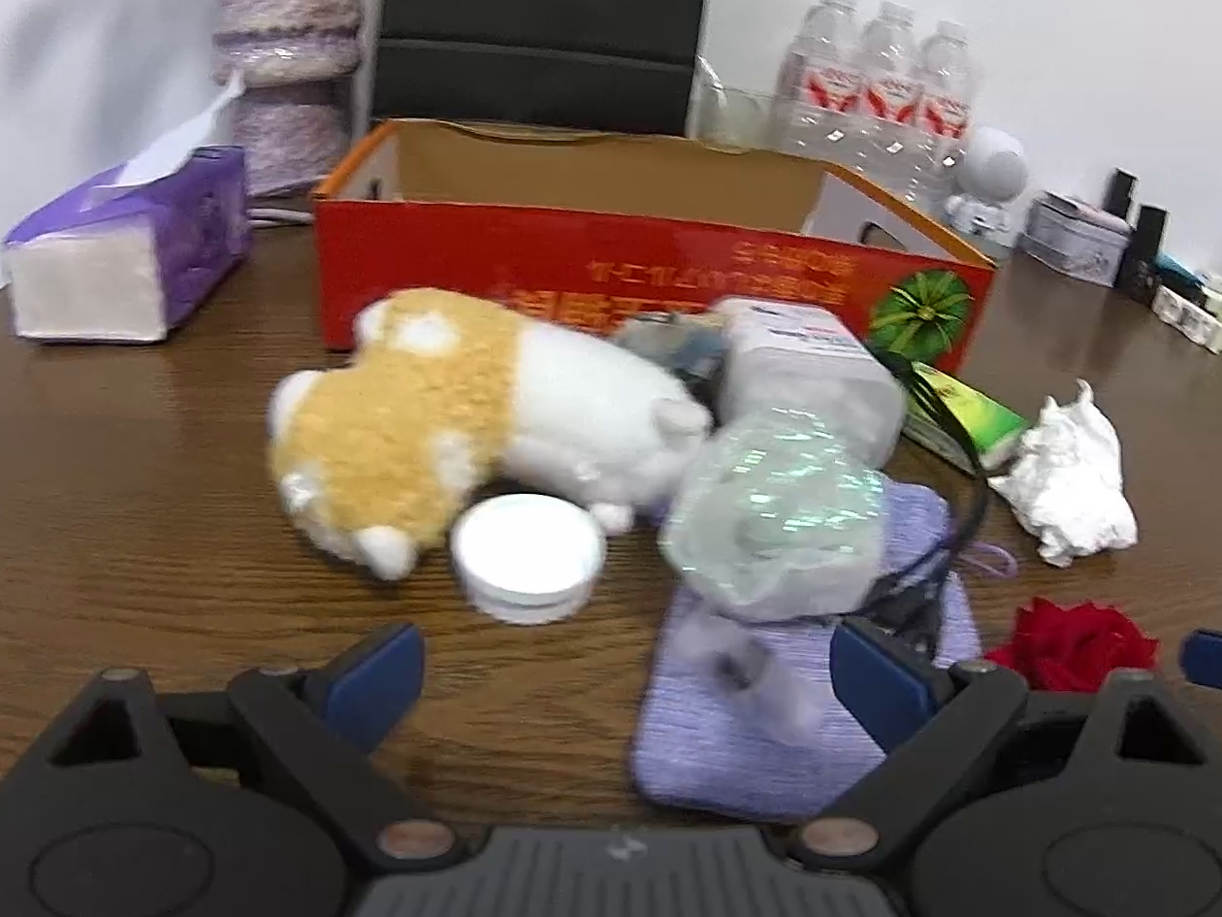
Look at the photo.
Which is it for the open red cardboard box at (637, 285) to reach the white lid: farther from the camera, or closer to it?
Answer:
closer
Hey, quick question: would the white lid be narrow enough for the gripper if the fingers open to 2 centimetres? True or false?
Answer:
false
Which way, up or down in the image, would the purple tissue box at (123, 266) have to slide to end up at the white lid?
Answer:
down
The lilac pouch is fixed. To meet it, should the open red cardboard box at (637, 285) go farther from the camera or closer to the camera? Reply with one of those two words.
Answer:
closer
